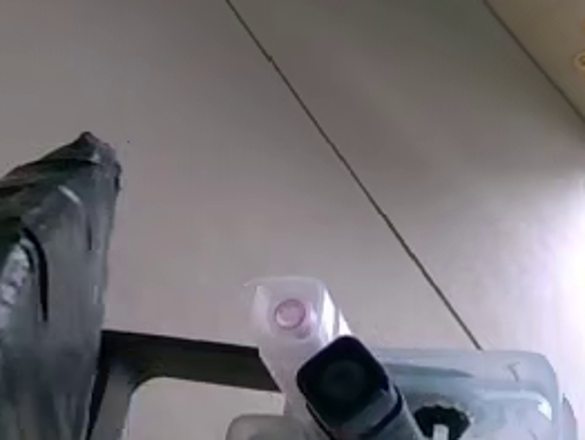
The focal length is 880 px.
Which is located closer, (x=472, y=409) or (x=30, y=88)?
(x=472, y=409)

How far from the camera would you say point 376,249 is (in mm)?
253

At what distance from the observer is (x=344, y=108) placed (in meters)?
0.263

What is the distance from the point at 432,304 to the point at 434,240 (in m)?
0.021

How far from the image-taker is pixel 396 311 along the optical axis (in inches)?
9.82

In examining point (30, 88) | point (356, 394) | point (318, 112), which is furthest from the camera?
point (318, 112)

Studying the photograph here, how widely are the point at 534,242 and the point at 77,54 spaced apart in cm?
17.7

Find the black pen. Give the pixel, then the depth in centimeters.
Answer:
[349, 387], 10.8 centimeters

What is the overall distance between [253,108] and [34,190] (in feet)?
0.506

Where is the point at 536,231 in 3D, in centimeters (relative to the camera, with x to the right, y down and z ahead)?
(8.5, 0.3, 31.2)

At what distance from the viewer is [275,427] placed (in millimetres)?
112

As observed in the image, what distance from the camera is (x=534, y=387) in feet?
0.413

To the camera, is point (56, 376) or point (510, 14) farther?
point (510, 14)

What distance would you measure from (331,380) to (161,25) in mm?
138

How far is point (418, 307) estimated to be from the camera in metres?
0.257

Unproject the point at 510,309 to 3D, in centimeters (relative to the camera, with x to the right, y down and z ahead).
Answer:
(6.9, 2.7, 28.6)

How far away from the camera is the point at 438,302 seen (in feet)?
0.866

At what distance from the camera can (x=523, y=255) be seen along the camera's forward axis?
0.302 metres
